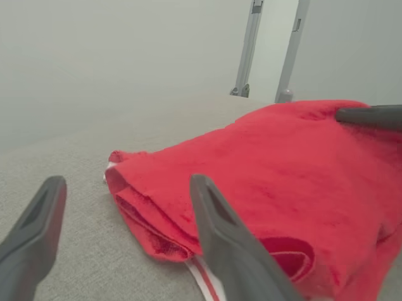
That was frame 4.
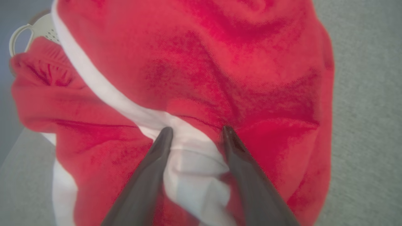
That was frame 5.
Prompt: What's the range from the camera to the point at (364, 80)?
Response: 11.3 centimetres.

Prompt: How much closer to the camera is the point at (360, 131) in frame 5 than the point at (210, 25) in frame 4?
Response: 84.1 centimetres.

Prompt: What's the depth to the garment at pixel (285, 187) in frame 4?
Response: 24.7 centimetres.

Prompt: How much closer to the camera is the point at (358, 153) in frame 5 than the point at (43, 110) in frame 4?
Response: 52.7 centimetres.

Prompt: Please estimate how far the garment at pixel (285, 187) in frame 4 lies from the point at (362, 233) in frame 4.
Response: 5.3 centimetres.

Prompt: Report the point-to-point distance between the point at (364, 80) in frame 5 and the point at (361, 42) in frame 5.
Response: 3.8 centimetres.

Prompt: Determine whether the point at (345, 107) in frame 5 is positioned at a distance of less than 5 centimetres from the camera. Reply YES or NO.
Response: NO.

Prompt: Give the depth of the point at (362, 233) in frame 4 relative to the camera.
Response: 22.0 centimetres.

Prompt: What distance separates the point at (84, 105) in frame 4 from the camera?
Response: 70.1 centimetres.

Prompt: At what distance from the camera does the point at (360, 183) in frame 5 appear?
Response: 9.3 centimetres.

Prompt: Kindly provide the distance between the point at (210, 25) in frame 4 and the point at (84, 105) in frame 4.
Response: 46.7 centimetres.

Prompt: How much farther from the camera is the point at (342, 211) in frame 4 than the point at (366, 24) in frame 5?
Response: 10.1 centimetres.

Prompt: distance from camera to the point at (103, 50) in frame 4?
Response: 68.6 centimetres.

